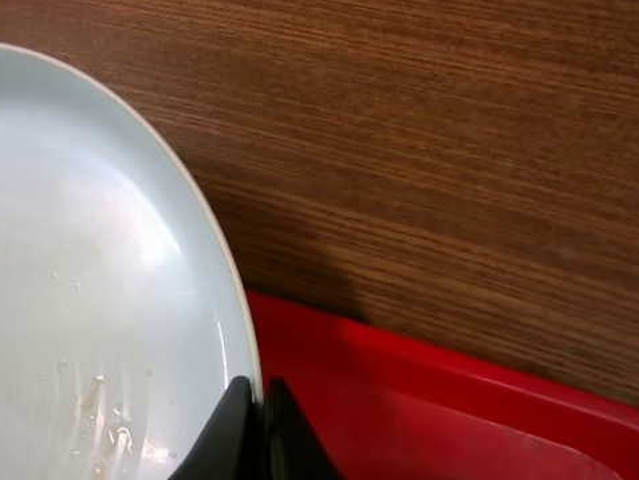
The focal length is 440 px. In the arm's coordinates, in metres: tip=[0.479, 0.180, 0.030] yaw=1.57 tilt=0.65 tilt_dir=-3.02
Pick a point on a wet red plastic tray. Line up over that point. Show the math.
Wet red plastic tray: at (425, 413)
Where the gripper would land: (270, 379)
Gap right in the image ≈ 0.044 m
Gap up in the image ≈ -0.009 m
Image right, in the arm's axes = (cos(yaw), sin(yaw)) = (cos(1.57), sin(1.57)) = (0.001, 1.000)
Image up, in the arm's axes = (-sin(yaw), cos(yaw)) = (-1.000, 0.001)
Move = gap right × image right + gap up × image up = 0.044 × (0.001, 1.000) + (-0.009) × (-1.000, 0.001) = (0.009, 0.044) m
New position = tip + move = (0.479, 0.180) + (0.009, 0.044) = (0.488, 0.224) m
Length of the move = √(0.009² + 0.044²) = 0.045 m
Lined up already (within 0.02 m)? 0.045 ≥ 0.02, so no
